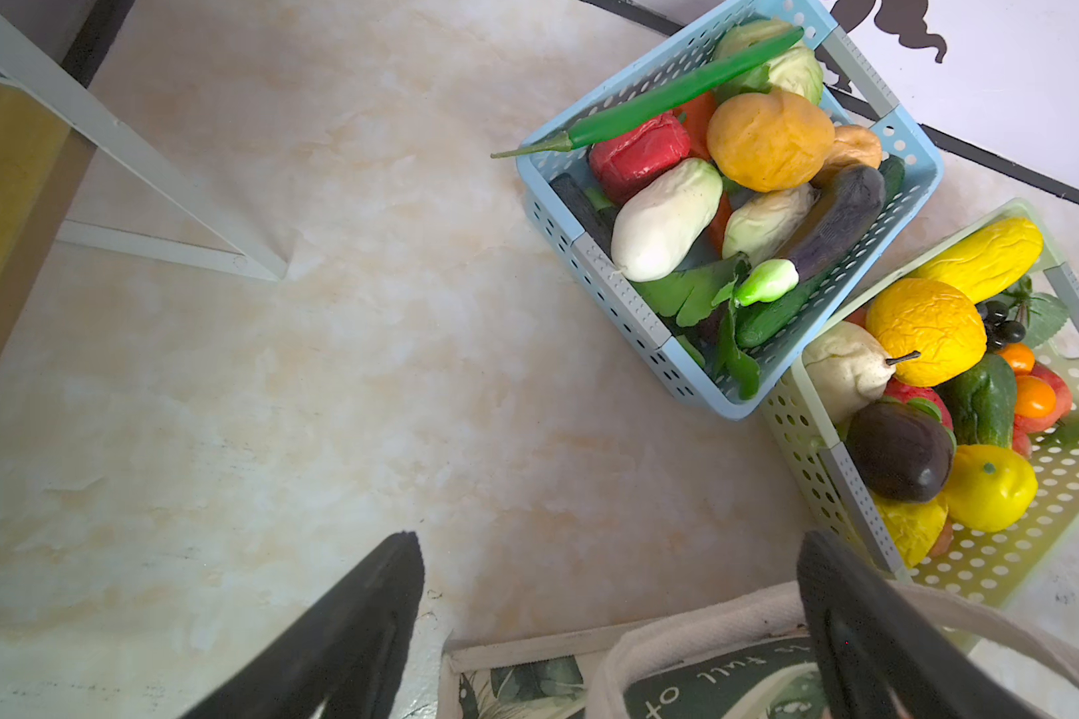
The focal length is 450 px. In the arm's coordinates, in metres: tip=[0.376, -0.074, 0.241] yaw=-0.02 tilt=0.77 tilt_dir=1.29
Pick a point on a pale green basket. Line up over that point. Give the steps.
Pale green basket: at (801, 437)
Where the gripper would land: (520, 476)
Offset right in the picture ≈ 0.194 m
Offset up in the picture ≈ 0.024 m
Picture right, in the arm's axes = (cos(yaw), sin(yaw)) = (cos(-0.02), sin(-0.02)) = (1.000, -0.020)
Picture up, in the arm's axes = (-sin(yaw), cos(yaw)) = (0.020, 1.000)
Move = offset right · picture right + offset up · picture up = 0.194 · (1.000, -0.020) + 0.024 · (0.020, 1.000) = (0.194, 0.020) m
Target = tip + move = (0.376, -0.074) + (0.194, 0.020) = (0.570, -0.054) m
Length of the move = √(0.194² + 0.020²) = 0.195 m
Lined up already (within 0.02 m)? 0.195 ≥ 0.02, so no
